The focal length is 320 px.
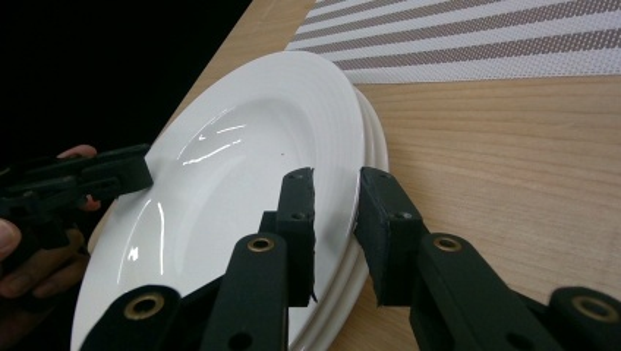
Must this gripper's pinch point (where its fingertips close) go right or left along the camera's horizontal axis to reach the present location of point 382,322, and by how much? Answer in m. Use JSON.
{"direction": "right", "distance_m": 0.023}

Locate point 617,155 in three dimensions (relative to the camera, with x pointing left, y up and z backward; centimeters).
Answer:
(-11.4, 0.7, -11.8)

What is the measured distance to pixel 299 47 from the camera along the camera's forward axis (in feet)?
1.02

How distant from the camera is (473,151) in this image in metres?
0.15

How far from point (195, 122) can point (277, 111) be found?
0.260ft

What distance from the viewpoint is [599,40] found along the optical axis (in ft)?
0.47

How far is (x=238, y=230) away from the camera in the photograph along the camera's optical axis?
20.2 cm

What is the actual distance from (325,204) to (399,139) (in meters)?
0.09

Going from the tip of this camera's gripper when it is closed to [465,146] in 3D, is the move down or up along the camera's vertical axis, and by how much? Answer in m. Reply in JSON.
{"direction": "up", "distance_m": 0.020}

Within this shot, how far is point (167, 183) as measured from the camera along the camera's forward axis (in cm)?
24.1

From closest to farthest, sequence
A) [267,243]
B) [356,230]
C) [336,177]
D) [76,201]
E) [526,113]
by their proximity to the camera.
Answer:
[267,243]
[356,230]
[336,177]
[526,113]
[76,201]

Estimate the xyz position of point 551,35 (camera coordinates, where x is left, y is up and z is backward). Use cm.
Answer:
(-12.0, 6.9, -15.7)

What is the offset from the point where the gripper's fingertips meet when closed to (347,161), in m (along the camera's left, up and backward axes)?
(-0.006, 0.012, -0.009)

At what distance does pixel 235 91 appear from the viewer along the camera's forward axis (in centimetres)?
22.4

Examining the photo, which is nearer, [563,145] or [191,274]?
[563,145]

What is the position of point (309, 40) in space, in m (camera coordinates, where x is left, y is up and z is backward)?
(0.000, 0.130, -0.305)

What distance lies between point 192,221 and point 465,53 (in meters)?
0.21

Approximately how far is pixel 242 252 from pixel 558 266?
11.2 centimetres

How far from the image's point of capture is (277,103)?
0.19 meters

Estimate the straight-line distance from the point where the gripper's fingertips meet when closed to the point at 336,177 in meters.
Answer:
0.01

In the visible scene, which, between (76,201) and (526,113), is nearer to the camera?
(526,113)

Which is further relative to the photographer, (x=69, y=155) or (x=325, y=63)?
(x=69, y=155)

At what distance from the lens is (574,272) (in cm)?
10.8

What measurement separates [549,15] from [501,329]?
183 mm

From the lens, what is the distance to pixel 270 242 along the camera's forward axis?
0.07m

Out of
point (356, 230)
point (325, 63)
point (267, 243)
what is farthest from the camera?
point (325, 63)

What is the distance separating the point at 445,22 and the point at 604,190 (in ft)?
0.46
